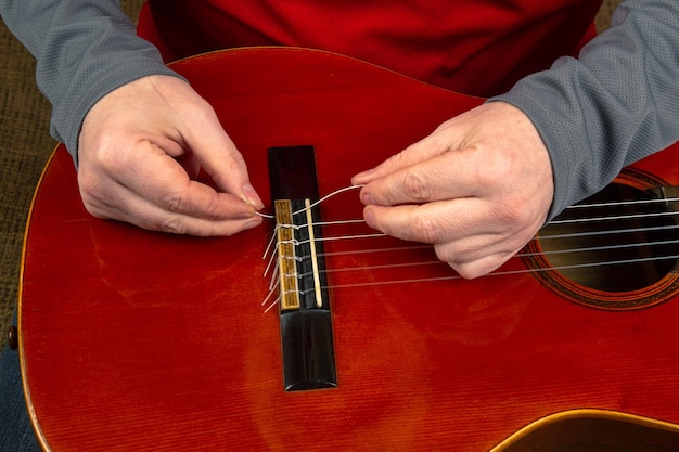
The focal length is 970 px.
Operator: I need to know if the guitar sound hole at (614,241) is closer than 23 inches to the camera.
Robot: no
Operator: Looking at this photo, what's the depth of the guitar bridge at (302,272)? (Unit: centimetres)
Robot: Somewhere near 68.8 centimetres.
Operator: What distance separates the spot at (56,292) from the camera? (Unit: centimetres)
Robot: Around 66.9 centimetres.
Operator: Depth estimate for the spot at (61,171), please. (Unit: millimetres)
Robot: It's about 717 millimetres away.
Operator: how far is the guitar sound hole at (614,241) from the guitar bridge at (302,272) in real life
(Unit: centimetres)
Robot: I get 28.7 centimetres.
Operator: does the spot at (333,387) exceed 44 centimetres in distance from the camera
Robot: yes
